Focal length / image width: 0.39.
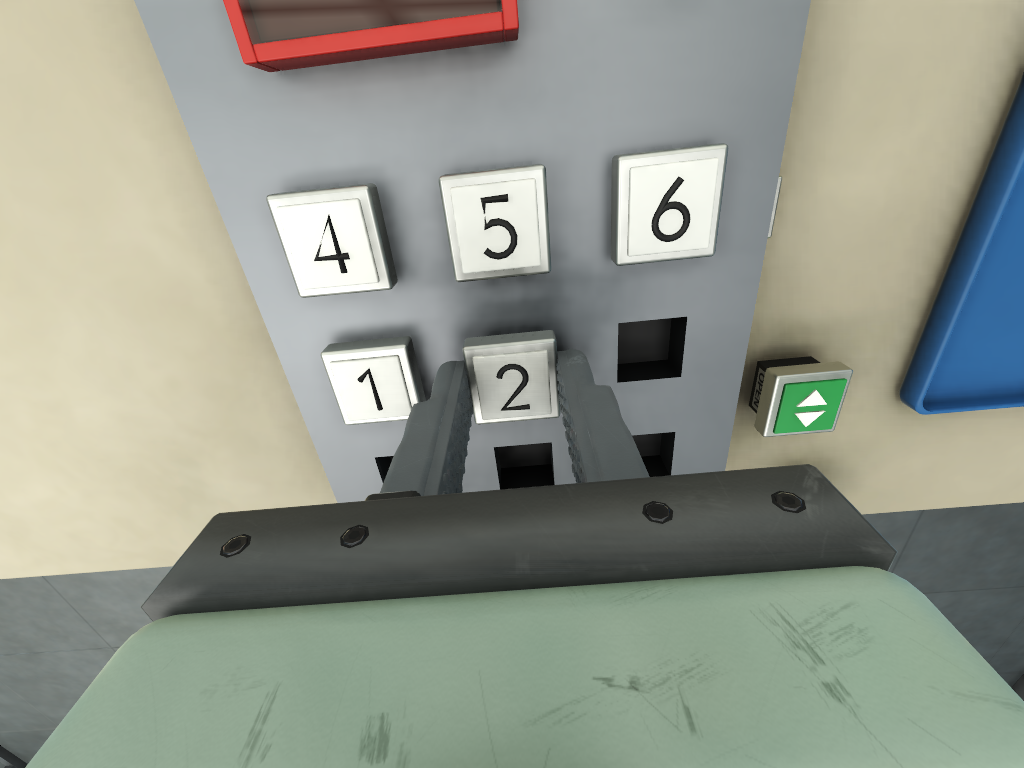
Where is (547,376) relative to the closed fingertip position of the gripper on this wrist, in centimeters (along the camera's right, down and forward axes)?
(1.2, 0.0, -0.9)

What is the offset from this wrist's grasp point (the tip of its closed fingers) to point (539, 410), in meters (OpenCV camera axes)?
(0.010, 0.012, -0.002)

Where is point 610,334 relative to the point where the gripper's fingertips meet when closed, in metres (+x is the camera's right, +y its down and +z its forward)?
(0.039, -0.017, 0.005)

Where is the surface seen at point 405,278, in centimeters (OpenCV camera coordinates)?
(-4.0, -3.9, 15.7)

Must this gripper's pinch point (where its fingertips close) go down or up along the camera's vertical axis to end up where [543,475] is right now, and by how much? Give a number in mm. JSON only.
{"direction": "down", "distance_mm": 49}

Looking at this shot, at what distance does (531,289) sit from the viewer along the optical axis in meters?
0.16

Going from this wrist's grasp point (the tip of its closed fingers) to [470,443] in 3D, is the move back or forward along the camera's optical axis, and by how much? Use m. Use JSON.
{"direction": "forward", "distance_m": 0.030}

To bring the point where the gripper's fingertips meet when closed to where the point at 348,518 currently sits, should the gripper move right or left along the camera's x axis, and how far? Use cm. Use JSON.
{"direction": "left", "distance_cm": 3.0}

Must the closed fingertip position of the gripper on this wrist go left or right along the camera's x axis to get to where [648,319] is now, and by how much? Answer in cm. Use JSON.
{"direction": "right", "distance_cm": 5.3}

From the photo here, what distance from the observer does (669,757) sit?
41 millimetres

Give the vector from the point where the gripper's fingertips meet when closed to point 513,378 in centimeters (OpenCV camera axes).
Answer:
(0.0, 0.0, -0.9)

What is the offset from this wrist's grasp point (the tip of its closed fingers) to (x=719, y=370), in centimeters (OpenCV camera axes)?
(8.6, -0.3, 1.3)

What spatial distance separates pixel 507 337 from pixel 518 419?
33mm

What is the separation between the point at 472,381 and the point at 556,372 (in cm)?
3.1

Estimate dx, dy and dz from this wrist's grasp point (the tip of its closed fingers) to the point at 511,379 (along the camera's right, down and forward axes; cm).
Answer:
(-0.1, 0.1, -0.9)

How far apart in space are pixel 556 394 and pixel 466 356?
1.45 inches

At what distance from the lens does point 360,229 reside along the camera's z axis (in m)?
0.14

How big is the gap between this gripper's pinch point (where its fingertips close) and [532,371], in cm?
1.3

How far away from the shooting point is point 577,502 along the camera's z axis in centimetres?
7.3

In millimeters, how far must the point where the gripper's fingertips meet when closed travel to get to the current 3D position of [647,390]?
60
